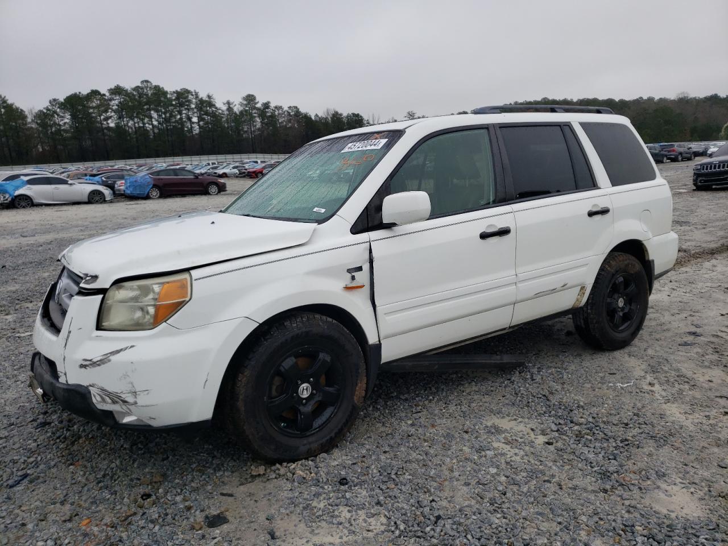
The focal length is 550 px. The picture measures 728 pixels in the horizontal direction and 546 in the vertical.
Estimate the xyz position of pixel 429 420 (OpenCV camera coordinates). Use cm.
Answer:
(42, 94, 352)

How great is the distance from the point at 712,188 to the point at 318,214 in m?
19.7

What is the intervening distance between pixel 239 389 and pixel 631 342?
343 centimetres

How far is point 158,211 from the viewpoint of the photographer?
1973 centimetres

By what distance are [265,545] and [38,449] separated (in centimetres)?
170

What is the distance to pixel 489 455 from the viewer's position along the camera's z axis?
10.1 feet

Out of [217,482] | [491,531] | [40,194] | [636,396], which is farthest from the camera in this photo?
[40,194]

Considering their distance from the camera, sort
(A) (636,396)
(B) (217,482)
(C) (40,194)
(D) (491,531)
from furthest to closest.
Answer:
1. (C) (40,194)
2. (A) (636,396)
3. (B) (217,482)
4. (D) (491,531)

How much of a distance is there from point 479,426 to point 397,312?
2.97 feet

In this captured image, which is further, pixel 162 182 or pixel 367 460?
pixel 162 182

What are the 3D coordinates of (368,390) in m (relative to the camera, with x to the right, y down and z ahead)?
(0.03, 0.70, 3.27)

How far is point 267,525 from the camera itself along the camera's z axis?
255 cm

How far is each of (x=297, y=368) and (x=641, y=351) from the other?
3.15 metres

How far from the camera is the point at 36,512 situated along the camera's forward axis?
2662 mm

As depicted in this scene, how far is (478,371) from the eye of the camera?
4320 mm

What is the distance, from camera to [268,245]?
286 cm

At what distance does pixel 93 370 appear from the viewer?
101 inches

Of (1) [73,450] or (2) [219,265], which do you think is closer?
(2) [219,265]

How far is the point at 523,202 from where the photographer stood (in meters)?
3.78

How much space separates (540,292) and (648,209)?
4.71ft

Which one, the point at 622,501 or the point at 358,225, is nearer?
the point at 622,501

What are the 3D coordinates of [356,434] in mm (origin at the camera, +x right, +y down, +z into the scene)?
(-43, 985, 3363)

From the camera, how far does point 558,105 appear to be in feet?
15.0
